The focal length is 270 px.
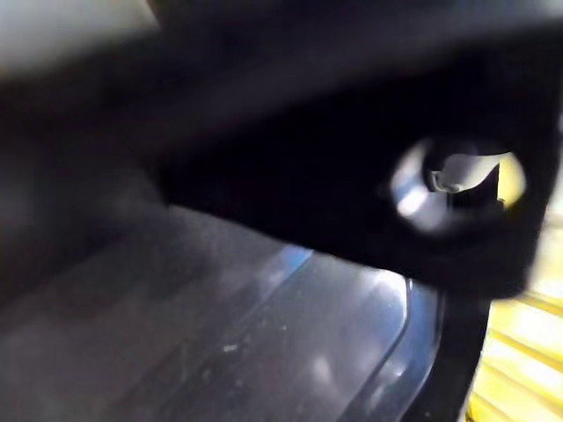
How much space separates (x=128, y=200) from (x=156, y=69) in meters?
0.033

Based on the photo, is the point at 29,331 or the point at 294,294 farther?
the point at 294,294

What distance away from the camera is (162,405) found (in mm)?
79

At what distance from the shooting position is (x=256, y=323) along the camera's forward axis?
0.103 m

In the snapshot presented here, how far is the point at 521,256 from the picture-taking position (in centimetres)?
5.7

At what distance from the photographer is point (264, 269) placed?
104 millimetres

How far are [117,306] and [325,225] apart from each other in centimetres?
5.8

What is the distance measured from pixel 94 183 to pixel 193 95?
0.106 feet

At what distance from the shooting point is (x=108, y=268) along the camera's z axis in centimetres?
7.0

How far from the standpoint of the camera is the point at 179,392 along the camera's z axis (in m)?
0.082

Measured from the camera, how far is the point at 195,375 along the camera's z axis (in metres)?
0.087

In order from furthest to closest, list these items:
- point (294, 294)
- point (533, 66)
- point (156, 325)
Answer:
point (294, 294) > point (156, 325) > point (533, 66)

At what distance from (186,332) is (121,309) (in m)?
0.021

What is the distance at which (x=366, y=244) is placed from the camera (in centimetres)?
6.1

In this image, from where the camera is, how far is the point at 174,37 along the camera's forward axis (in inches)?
2.44

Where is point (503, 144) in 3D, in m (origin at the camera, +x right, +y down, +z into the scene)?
(0.047, -0.019, 0.060)

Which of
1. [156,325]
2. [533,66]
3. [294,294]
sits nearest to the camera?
[533,66]

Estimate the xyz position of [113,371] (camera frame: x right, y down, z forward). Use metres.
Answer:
(-0.046, 0.037, 0.071)

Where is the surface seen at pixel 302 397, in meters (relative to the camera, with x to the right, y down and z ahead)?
(0.006, 0.073, 0.120)

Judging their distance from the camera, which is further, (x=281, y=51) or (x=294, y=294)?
(x=294, y=294)

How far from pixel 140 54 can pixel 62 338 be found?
0.226 feet

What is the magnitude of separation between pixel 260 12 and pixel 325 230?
59mm
